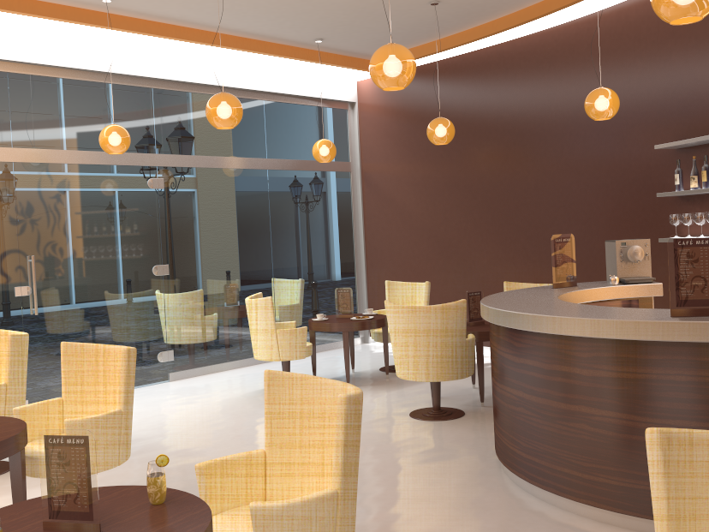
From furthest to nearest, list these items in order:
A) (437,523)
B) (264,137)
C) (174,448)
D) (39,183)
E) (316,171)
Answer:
(316,171) > (264,137) > (39,183) > (174,448) > (437,523)

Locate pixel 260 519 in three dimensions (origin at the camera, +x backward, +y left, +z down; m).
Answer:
(-2.65, 0.33, 0.88)

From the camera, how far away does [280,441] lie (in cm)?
332

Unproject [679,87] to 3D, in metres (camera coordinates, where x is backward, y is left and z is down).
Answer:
(-7.11, -3.02, -1.66)

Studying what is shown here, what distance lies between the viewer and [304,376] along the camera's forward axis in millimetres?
3317

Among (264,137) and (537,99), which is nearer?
(537,99)

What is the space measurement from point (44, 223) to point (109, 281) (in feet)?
3.09

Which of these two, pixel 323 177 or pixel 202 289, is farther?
pixel 323 177

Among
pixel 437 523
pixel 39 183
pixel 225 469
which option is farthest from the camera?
pixel 39 183

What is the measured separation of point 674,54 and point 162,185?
555cm

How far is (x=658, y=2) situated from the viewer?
3.49 m

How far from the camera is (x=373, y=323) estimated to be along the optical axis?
8061 millimetres

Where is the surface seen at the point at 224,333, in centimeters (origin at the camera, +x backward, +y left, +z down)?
(-936, 160, 83)

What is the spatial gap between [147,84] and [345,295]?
331 centimetres

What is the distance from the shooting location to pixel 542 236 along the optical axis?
8.83m

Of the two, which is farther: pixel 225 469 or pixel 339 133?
pixel 339 133

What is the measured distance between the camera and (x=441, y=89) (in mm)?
9862

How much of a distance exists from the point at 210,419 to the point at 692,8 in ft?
16.8

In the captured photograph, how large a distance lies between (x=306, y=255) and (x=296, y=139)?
158 centimetres

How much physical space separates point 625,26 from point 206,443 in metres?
5.70

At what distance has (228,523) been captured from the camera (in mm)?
3068

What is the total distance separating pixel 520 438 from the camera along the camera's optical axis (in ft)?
15.0

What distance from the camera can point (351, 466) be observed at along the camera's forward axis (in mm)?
2845
